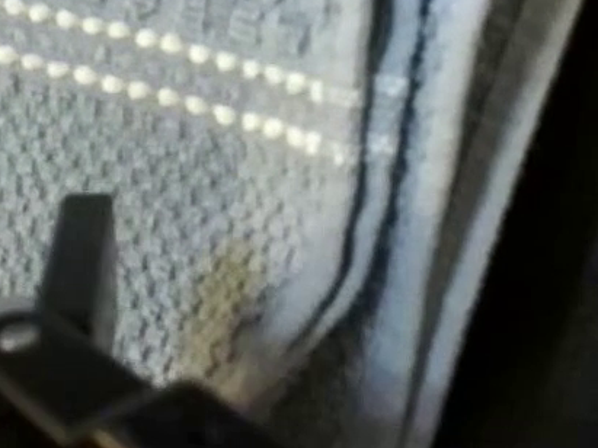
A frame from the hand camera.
Query: Work out how far the surface at (x=380, y=357) is from the camera's viewpoint. (Unit: m) Format: JSON
Result: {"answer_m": 0.170}
Query: Work out how far the surface at (x=306, y=141) is from the camera's viewpoint. (Unit: m) Format: JSON
Result: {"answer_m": 0.162}
Query: Work out how far the surface at (x=515, y=96) is from the camera's viewpoint. (Unit: m) Format: JSON
Result: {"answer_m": 0.162}
Query: Work out how far the surface at (x=447, y=140) is from the camera's viewpoint. (Unit: m) Format: JSON
Result: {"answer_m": 0.156}
Query: Work out how far the surface at (x=429, y=348) is from the camera's viewpoint. (Unit: m) Format: JSON
Result: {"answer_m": 0.173}
